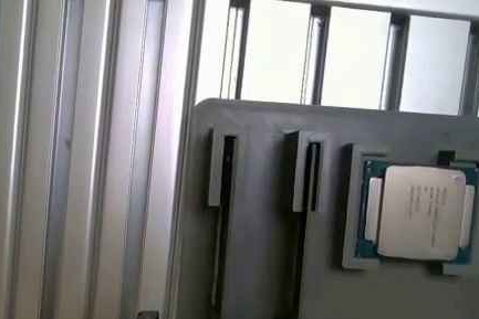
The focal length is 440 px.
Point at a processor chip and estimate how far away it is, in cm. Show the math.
Location: (422, 226)
Edge pixels: (419, 258), (428, 167)
Size in pixels = √((428 - 419)² + (258 - 167)²) = 91 px
Physical size ≈ 4.2 cm
Depth = focal length × physical size / size in pixels = 440 × 4.2 / 91 = 20.3 cm
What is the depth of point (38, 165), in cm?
21.2
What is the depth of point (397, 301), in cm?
21.1
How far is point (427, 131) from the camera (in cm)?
20.7
